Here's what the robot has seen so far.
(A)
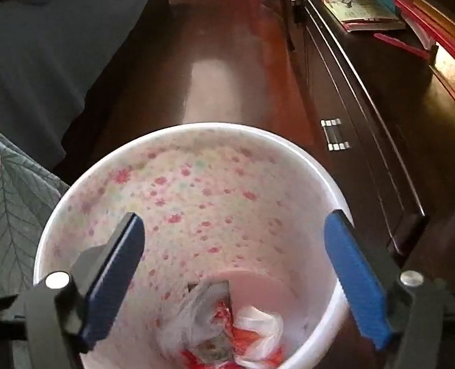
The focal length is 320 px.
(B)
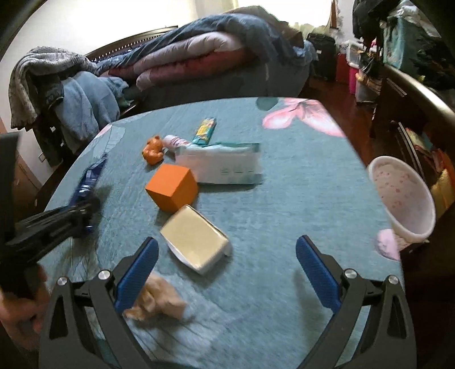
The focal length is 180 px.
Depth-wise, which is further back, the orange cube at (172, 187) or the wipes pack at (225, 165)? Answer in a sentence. The wipes pack is farther.
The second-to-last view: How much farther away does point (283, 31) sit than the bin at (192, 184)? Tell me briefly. Roughly 36.9 inches.
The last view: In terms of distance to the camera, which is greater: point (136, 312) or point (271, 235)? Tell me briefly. Point (271, 235).
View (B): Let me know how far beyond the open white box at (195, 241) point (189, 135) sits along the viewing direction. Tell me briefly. 5.4 inches more distance.
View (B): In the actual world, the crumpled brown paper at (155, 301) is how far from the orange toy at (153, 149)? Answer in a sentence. It's about 7.7 inches.
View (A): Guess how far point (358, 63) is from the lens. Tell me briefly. 15.7 inches, roughly.
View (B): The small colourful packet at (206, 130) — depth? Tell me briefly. 9.8 inches, roughly.
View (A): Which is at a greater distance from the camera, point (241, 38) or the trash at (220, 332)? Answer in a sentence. Point (241, 38) is the more distant one.
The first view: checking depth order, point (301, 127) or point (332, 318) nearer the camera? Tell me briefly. Going with point (332, 318).
